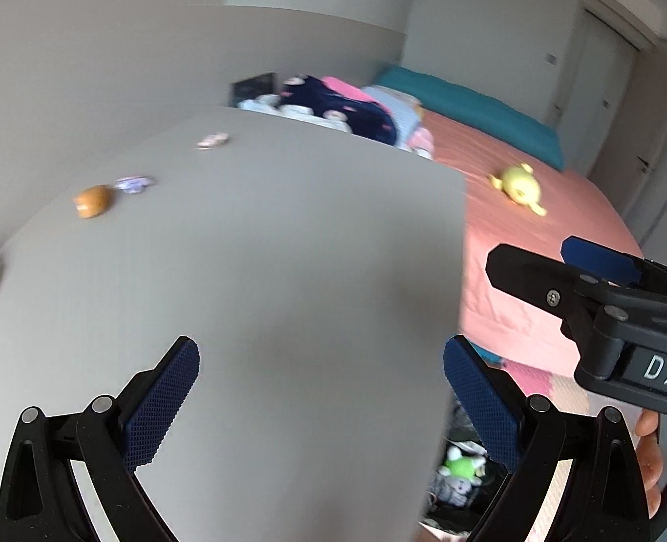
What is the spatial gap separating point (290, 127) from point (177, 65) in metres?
0.230

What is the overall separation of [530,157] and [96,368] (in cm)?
210.6

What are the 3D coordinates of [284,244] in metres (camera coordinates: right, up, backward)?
(-0.044, 0.024, -0.269)

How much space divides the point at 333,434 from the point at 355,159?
1.158 ft

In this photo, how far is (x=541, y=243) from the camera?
33.85 inches

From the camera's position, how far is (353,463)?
0.156 metres

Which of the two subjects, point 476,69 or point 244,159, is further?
point 476,69

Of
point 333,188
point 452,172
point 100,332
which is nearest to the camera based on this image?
point 100,332

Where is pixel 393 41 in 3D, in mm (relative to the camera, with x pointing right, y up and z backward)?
(444, 1613, -1658)

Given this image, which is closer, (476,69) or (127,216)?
(127,216)

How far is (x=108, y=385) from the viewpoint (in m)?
0.155

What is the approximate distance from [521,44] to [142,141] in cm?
304.3

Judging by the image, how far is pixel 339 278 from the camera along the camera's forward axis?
25.2 cm

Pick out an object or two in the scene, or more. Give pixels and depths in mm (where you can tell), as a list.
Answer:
- small purple wrapper [133, 184]: 278 mm
- pale wrapper [212, 140]: 370 mm
- black-lined bin [451, 516]

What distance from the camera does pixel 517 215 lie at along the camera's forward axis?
0.950 metres

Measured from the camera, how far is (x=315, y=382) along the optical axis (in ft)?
0.622

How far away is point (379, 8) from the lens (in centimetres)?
110.8

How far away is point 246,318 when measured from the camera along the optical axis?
21.3 cm
